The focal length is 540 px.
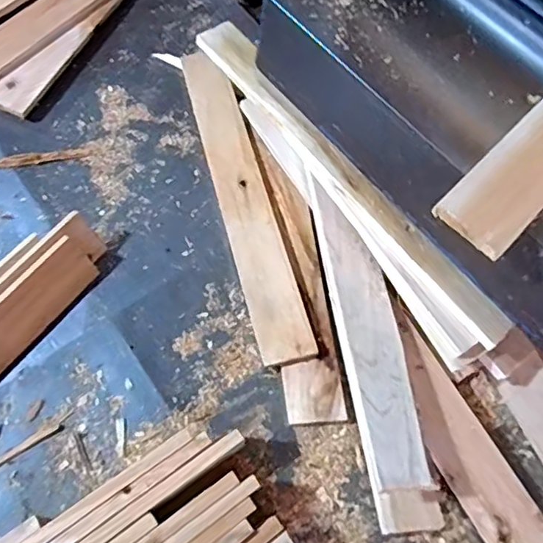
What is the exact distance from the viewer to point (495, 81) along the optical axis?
56.7 cm

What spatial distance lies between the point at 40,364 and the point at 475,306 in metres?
0.512

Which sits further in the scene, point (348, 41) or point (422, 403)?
point (422, 403)

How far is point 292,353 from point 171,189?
0.291 meters

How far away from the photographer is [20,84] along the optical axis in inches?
31.16

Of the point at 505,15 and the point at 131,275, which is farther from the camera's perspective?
the point at 131,275

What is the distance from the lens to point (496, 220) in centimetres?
47.8

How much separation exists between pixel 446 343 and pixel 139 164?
19.03 inches

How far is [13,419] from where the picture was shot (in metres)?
0.630

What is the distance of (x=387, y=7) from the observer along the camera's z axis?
599 mm

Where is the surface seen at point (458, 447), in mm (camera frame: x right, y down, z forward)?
(207, 193, 641)

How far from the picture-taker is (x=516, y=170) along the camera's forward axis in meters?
0.500

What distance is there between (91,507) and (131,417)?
0.117m

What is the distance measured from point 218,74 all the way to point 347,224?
321 mm

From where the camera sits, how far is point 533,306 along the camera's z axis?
55.4cm

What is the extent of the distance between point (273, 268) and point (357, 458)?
9.57 inches

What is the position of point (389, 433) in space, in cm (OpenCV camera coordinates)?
(12.2, 16.6, 59.5)

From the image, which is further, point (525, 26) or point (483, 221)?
point (525, 26)

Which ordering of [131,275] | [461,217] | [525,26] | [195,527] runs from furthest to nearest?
[131,275] → [525,26] → [195,527] → [461,217]

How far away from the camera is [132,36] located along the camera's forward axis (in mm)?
877

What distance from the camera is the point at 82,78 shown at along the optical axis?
836 millimetres

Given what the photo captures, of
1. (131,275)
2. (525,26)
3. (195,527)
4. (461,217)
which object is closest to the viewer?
(461,217)

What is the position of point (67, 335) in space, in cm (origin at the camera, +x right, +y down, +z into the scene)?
(-25.1, 7.7, 66.9)
